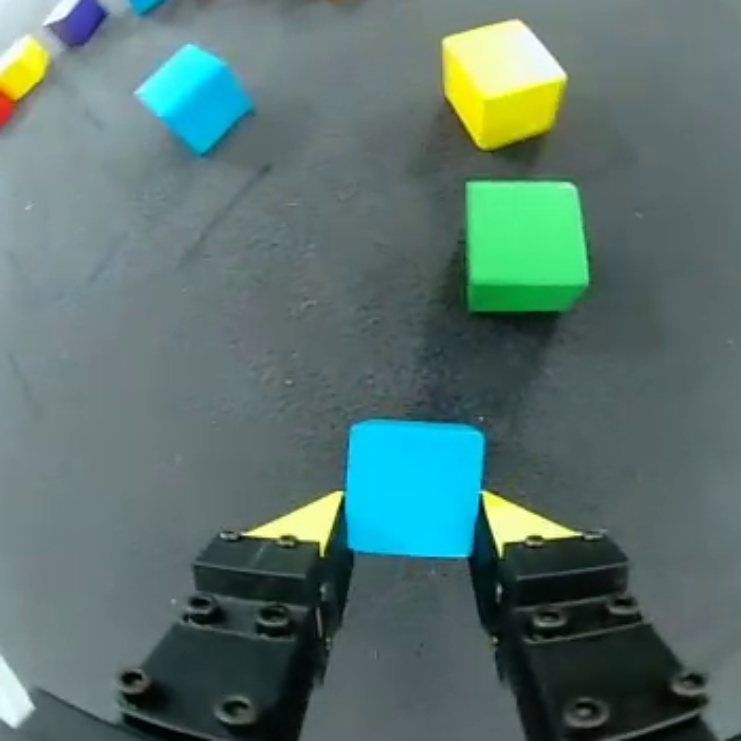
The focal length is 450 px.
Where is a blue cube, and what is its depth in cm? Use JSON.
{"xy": [416, 473], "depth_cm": 9.8}
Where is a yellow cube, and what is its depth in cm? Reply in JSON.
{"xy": [504, 81], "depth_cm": 12.2}
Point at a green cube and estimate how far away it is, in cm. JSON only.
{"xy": [523, 225], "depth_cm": 11.3}
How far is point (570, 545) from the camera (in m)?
0.078
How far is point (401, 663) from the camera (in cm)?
12.0
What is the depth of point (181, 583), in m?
0.131
